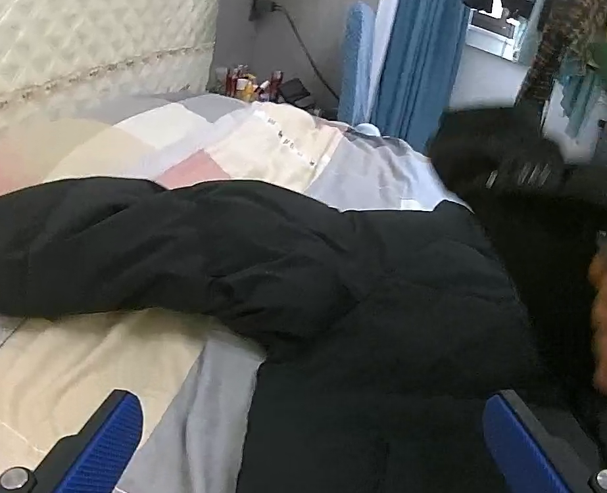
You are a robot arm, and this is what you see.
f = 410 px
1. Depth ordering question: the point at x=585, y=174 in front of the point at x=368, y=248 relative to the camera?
Yep.
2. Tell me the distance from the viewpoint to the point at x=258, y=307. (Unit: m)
Approximately 0.305 meters.
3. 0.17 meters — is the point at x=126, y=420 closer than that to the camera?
Yep.
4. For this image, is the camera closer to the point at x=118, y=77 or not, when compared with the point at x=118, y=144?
Nope.
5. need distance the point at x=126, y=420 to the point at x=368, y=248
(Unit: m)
Approximately 0.359 meters.
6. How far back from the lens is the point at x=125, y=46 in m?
Approximately 0.678 meters.
